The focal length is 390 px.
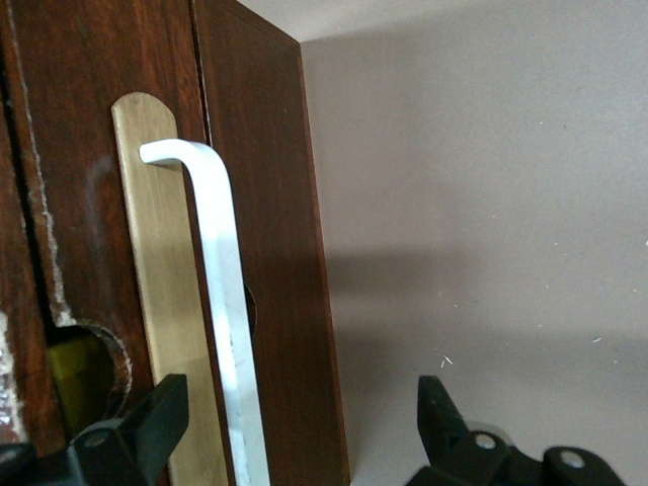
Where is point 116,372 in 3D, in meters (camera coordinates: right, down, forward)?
(-0.077, 0.046, 0.143)

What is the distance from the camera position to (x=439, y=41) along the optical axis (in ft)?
0.801

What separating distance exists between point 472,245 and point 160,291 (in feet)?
0.614

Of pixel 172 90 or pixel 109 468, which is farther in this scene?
pixel 172 90

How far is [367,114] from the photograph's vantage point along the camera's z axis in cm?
27.2

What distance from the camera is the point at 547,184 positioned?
228mm

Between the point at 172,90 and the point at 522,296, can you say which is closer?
the point at 172,90

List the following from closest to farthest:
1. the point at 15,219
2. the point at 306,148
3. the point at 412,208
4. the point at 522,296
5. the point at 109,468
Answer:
the point at 109,468
the point at 15,219
the point at 522,296
the point at 412,208
the point at 306,148

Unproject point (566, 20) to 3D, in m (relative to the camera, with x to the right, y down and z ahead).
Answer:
(0.131, -0.124, 0.214)

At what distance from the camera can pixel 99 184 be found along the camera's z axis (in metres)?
0.142

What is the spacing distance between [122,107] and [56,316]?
8.1 centimetres

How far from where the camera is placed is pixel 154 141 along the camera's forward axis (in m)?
0.162

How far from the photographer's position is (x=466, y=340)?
0.857 feet

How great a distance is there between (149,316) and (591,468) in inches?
5.73

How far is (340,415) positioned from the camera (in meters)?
0.308

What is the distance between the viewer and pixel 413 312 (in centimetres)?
27.5

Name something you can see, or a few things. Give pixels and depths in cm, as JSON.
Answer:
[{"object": "white handle", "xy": [225, 305], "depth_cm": 14.2}]

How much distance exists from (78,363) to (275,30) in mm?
232
